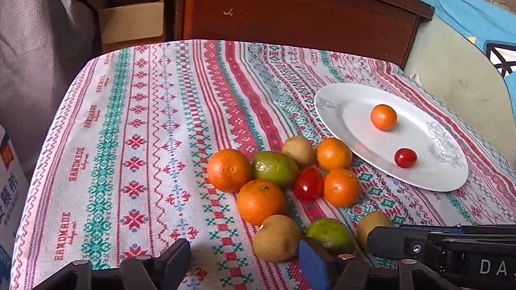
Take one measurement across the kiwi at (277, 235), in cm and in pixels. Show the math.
True size ≈ 2.9 cm
Opposite edges: (270, 262), (283, 215)
Size in pixels = √((283 - 270)² + (262 - 215)²) = 49 px
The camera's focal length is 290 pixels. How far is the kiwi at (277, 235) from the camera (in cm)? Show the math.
Distance from the camera = focal length · true size / size in pixels = 290 · 2.9 / 49 = 17.2 cm
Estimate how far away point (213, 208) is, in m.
0.196
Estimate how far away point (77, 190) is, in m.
0.186
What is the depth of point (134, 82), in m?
0.321
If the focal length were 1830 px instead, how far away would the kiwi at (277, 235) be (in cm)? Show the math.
Distance from the camera = focal length · true size / size in pixels = 1830 · 2.9 / 49 = 108.3 cm
